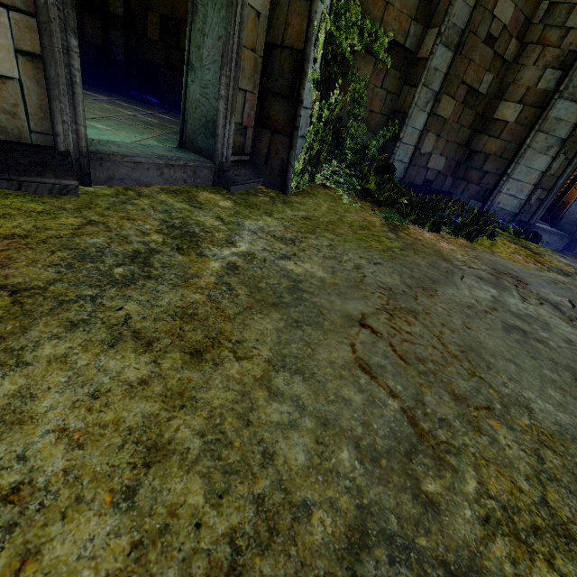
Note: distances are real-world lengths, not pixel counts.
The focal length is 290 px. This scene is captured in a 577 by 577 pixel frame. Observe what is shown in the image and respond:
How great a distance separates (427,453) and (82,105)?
3846mm

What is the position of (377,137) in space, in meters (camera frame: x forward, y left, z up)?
(6.80, -2.09, 3.56)

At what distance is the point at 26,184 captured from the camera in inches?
101

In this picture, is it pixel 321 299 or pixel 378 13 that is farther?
pixel 378 13

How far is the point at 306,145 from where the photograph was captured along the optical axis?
188 inches

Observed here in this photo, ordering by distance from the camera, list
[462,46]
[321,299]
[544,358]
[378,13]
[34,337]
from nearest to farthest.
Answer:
[34,337] < [321,299] < [544,358] < [378,13] < [462,46]

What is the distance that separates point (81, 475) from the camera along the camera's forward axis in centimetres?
94

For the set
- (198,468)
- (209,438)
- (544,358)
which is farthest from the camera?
(544,358)

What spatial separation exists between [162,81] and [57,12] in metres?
8.42

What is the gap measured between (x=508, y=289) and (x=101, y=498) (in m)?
4.44

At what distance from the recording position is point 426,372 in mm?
1858

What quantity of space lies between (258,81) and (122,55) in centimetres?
783

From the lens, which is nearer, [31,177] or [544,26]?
[31,177]

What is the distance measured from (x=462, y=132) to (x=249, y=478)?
1042 cm

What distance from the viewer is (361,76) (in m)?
6.19

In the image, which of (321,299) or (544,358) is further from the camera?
(544,358)

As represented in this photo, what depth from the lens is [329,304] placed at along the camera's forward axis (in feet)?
7.40

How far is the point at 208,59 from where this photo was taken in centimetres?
364

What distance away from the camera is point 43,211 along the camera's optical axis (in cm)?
238

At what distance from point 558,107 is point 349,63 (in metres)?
5.80

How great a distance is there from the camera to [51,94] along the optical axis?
2.51m

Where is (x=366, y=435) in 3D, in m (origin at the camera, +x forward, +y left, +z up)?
(1.36, -0.37, -0.69)

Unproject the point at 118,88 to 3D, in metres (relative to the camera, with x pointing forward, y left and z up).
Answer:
(9.41, 5.55, 6.52)
